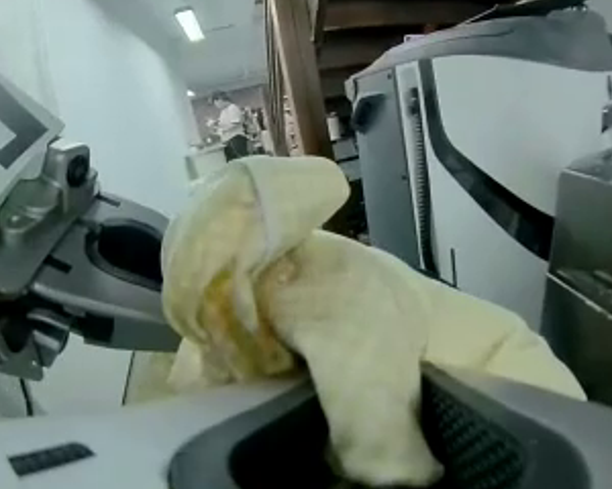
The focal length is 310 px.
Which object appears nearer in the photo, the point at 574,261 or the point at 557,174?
the point at 574,261

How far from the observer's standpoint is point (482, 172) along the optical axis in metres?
0.50

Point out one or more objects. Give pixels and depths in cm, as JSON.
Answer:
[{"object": "crumpled pale yellow cloth", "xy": [317, 302], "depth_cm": 10.9}]

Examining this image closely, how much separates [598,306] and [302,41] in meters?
1.49

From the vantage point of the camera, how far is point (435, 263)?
70.4cm

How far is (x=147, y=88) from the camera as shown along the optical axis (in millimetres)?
3034

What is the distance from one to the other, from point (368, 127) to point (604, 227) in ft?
2.15

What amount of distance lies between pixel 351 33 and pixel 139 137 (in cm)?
216.1

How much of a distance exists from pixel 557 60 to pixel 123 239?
2.008ft

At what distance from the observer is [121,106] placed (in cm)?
236.8

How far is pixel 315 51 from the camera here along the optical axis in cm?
135.3

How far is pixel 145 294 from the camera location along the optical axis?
0.15m

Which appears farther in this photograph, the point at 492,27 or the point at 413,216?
the point at 413,216

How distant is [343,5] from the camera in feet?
3.87

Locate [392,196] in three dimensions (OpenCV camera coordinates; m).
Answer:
(0.224, -0.126, 0.776)

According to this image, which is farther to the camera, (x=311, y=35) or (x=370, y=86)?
(x=311, y=35)

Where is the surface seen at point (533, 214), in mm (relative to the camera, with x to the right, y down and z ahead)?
(410, -48, 458)

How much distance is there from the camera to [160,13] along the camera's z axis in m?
3.05
